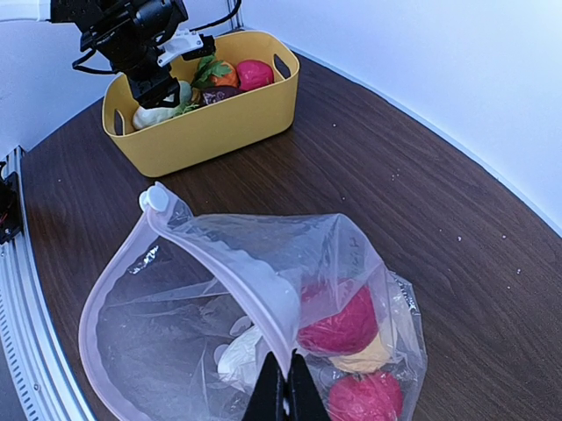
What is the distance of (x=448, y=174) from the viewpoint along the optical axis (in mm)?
438

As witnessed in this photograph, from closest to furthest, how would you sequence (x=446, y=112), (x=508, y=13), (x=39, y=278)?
(x=508, y=13) → (x=39, y=278) → (x=446, y=112)

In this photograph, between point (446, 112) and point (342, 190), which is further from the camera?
point (446, 112)

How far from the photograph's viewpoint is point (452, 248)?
0.370 m

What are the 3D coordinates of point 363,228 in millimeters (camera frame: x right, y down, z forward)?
(106, 27, 394)

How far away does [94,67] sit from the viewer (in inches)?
22.63

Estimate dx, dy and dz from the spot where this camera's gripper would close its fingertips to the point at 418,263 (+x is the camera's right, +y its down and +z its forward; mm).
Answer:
(174, 18, 271)

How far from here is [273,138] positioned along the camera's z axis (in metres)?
0.492

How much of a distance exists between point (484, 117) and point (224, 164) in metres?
0.447

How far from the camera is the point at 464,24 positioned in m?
0.341

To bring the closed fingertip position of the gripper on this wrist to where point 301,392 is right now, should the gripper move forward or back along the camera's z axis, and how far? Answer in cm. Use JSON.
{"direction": "back", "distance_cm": 2.5}

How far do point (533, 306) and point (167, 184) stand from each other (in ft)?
1.946

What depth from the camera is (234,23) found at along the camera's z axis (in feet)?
2.552

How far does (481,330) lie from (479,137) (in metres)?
0.329

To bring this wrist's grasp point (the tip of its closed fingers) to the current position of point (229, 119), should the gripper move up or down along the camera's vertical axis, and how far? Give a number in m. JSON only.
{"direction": "up", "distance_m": 0.181}

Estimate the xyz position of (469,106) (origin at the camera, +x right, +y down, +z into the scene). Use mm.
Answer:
(317, -176, 425)

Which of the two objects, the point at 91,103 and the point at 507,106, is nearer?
the point at 507,106

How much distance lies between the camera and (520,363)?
0.272 m

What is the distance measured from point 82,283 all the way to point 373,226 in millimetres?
433

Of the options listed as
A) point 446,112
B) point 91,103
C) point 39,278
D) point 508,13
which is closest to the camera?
point 508,13

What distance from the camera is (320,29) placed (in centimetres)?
58.2

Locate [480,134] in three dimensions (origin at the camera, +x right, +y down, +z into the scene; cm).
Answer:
(34.5, -13.1, 43.7)

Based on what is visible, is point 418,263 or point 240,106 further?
point 240,106

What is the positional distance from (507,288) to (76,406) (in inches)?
24.17

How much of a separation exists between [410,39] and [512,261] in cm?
40.6

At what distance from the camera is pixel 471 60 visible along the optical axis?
0.373 meters

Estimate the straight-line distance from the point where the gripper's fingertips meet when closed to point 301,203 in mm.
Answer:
334
